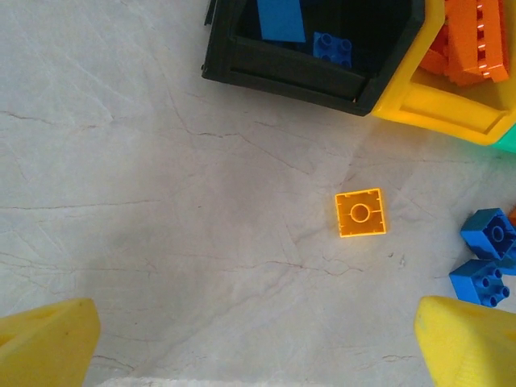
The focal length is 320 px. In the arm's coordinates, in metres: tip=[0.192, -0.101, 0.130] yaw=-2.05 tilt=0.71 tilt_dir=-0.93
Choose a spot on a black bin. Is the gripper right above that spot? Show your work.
Black bin: pixel (382, 28)
Spot straight below the gripper: (191, 281)
Error right in the image ≈ 0.112 m
Error up in the image ≈ 0.163 m
Image right, in the arm's axes = (cos(yaw), sin(yaw)) = (cos(-2.05), sin(-2.05)) = (-0.461, -0.887)
Image up, in the arm's axes = (-sin(yaw), cos(yaw)) = (0.887, -0.461)
Move = error right × image right + error up × image up = 0.112 × (-0.461, -0.887) + 0.163 × (0.887, -0.461) = (0.093, -0.174) m
New position = tip + move = (0.192, -0.101) + (0.093, -0.174) = (0.285, -0.275) m
Distance to move = √(0.093² + (-0.174)²) = 0.197 m
Lined up (within 0.02 m)? 0.197 ≥ 0.02, so no
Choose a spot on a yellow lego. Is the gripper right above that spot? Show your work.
Yellow lego: pixel (360, 214)
Spot straight below the gripper: (191, 281)
Error right in the image ≈ 0.115 m
Error up in the image ≈ 0.044 m
Image right, in the arm's axes = (cos(yaw), sin(yaw)) = (cos(-2.05), sin(-2.05)) = (-0.461, -0.887)
Image up, in the arm's axes = (-sin(yaw), cos(yaw)) = (0.887, -0.461)
Move = error right × image right + error up × image up = 0.115 × (-0.461, -0.887) + 0.044 × (0.887, -0.461) = (-0.014, -0.122) m
New position = tip + move = (0.192, -0.101) + (-0.014, -0.122) = (0.178, -0.223) m
Distance to move = √((-0.014)² + (-0.122)²) = 0.123 m
Lined up (within 0.02 m)? 0.123 ≥ 0.02, so no
